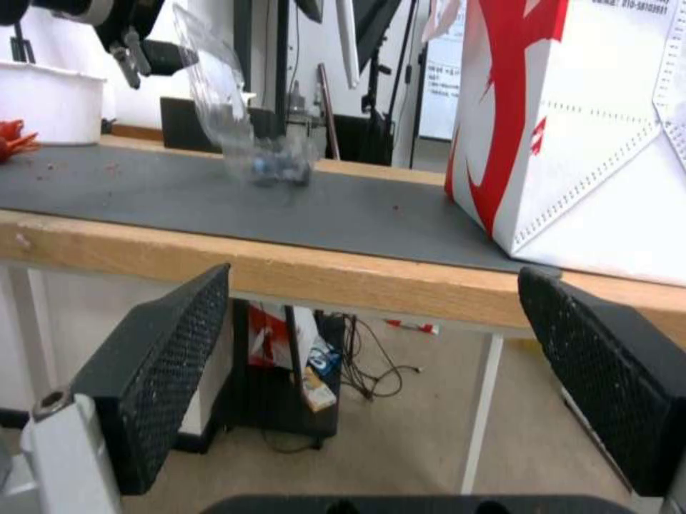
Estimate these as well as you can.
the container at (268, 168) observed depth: 47 cm.
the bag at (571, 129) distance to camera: 28 cm.
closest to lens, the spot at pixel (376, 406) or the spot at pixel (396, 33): The spot at pixel (376, 406).
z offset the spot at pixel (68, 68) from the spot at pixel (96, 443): 83 cm.
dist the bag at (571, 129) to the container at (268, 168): 34 cm.
